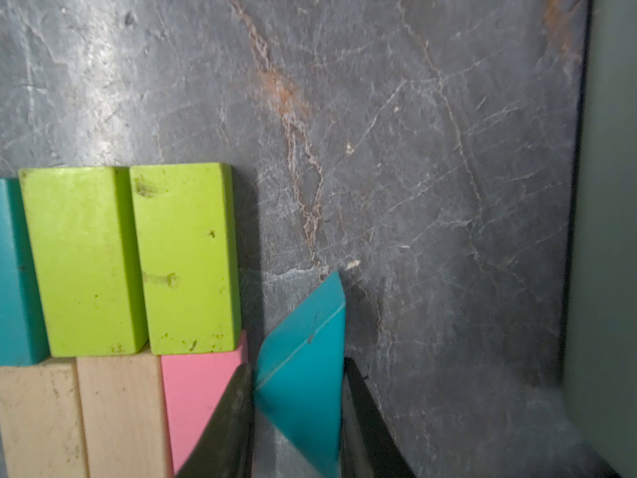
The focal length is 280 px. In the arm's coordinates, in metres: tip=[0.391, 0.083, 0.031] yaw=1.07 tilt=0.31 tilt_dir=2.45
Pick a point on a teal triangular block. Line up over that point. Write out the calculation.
Teal triangular block: at (304, 375)
Going straight down, the gripper lands at: (292, 387)
Error right in the picture ≈ 0.002 m
Error up in the picture ≈ 0.013 m
Picture right, in the arm's axes = (cos(yaw), sin(yaw)) = (cos(1.07), sin(1.07)) = (0.480, 0.877)
Picture up, in the arm's axes = (-sin(yaw), cos(yaw)) = (-0.877, 0.480)
Move = error right · picture right + error up · picture up = 0.002 · (0.480, 0.877) + 0.013 · (-0.877, 0.480) = (-0.010, 0.008) m
New position = tip + move = (0.391, 0.083) + (-0.010, 0.008) = (0.381, 0.091) m
Length of the move = √((-0.010)² + 0.008²) = 0.013 m
Lined up to begin with (within 0.02 m)? 0.013 < 0.02, so yes
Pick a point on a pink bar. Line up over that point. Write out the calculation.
Pink bar: at (196, 397)
Going straight down, the gripper lands at: (292, 387)
Error right in the picture ≈ -0.034 m
Error up in the picture ≈ -0.008 m
Picture right, in the arm's axes = (cos(yaw), sin(yaw)) = (cos(1.07), sin(1.07)) = (0.480, 0.877)
Picture up, in the arm's axes = (-sin(yaw), cos(yaw)) = (-0.877, 0.480)
Move = error right · picture right + error up · picture up = -0.034 · (0.480, 0.877) + (-0.008) · (-0.877, 0.480) = (-0.009, -0.034) m
New position = tip + move = (0.391, 0.083) + (-0.009, -0.034) = (0.382, 0.049) m
Length of the move = √((-0.009)² + (-0.034)²) = 0.035 m
Lined up to begin with (within 0.02 m)? 0.035 ≥ 0.02, so no
